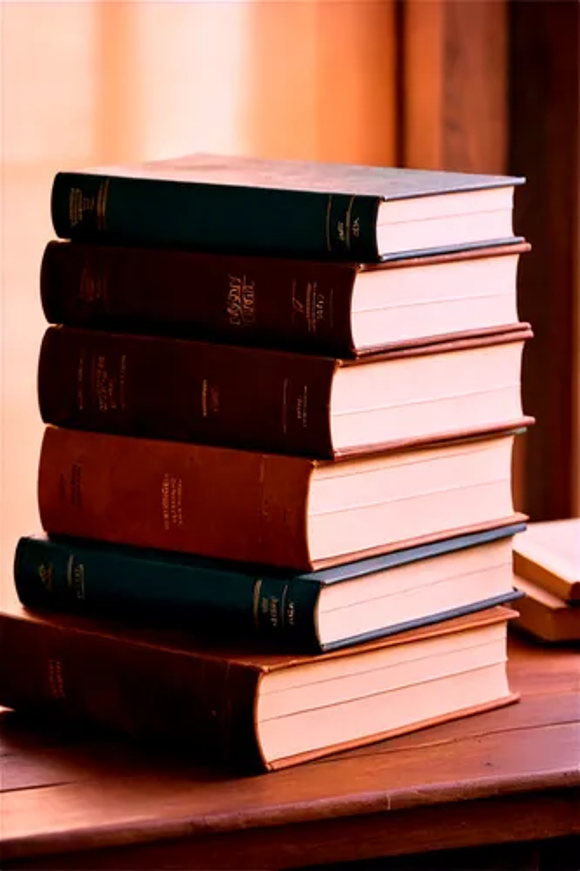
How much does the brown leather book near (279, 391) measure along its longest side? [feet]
0.8
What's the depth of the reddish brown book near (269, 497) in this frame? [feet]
4.4
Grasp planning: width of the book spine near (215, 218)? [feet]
0.1
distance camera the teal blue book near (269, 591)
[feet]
4.4
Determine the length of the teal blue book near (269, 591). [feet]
0.8
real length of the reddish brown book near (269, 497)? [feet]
0.8
